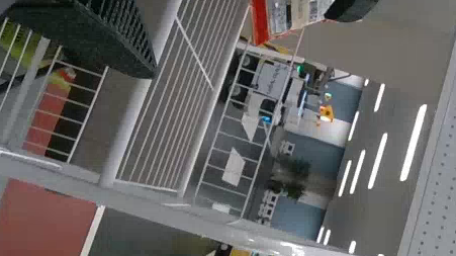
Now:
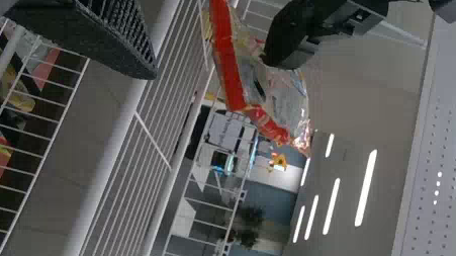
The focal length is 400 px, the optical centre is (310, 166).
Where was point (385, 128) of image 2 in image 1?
[433, 75]
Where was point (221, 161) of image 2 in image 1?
[269, 111]
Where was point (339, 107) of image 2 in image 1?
[386, 53]
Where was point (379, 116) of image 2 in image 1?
[427, 63]
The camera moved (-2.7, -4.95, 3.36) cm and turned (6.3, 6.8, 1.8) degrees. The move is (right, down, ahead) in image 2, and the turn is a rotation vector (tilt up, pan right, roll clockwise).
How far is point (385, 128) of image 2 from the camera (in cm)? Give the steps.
Match in image 1: (433, 75)
Lens distortion: small
Without the rotation = (433, 75) rotated by (-6.3, -6.8, -1.8) degrees = (379, 119)
Disparity in y = 119 - 128 = -9 px, too small to triangulate
Depth by eye ~ 222.9 cm
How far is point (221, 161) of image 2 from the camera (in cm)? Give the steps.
Match in image 1: (269, 111)
Lens distortion: small
Without the rotation = (269, 111) rotated by (-6.3, -6.8, -1.8) degrees = (220, 157)
Disparity in y = 157 - 161 = -4 px, too small to triangulate
Depth by eye ~ 453.7 cm
